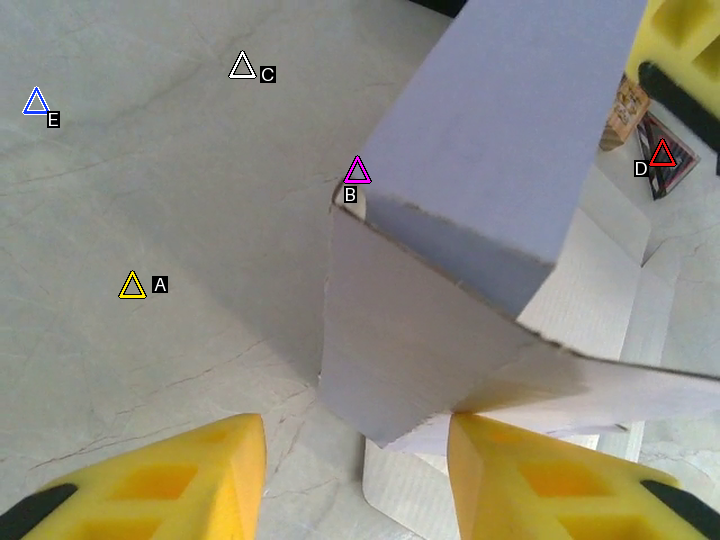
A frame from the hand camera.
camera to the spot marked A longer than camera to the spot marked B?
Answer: yes
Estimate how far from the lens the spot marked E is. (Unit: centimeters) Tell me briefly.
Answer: About 16.5 centimeters from the camera.
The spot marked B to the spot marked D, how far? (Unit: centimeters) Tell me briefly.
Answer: Somewhere around 36.3 centimeters.
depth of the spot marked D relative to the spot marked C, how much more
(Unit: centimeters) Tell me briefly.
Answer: That's about 12.2 centimeters.
